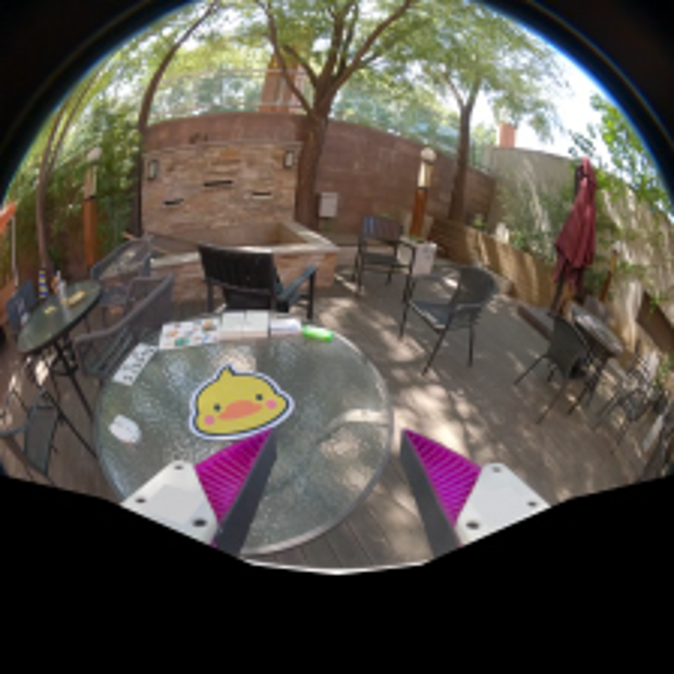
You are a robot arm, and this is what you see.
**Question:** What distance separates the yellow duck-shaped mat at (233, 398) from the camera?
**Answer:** ~0.57 m.

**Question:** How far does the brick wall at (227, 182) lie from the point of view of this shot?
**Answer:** ~3.29 m.

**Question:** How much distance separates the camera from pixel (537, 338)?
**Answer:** ~2.75 m.

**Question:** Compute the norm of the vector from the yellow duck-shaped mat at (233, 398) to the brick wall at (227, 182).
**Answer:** ~3.99 m.

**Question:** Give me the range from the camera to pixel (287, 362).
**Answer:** ~0.71 m.

